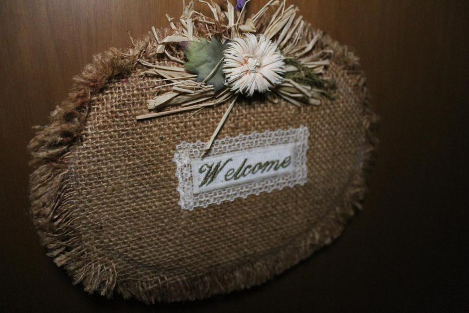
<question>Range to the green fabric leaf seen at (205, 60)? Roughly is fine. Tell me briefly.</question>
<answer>I'd estimate 25 cm.</answer>
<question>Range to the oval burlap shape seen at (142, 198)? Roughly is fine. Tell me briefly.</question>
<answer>I'd estimate 27 cm.</answer>
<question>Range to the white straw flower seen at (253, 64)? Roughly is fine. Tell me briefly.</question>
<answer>I'd estimate 26 cm.</answer>
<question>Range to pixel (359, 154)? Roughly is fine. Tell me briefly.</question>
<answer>I'd estimate 33 cm.</answer>
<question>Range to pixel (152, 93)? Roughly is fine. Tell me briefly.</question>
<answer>I'd estimate 25 cm.</answer>
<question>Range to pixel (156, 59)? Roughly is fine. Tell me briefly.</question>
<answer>I'd estimate 25 cm.</answer>
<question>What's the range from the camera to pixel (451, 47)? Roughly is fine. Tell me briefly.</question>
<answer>Its depth is about 35 cm.</answer>
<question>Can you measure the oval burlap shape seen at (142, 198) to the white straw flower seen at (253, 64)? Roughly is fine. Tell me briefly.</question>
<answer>approx 10 cm</answer>
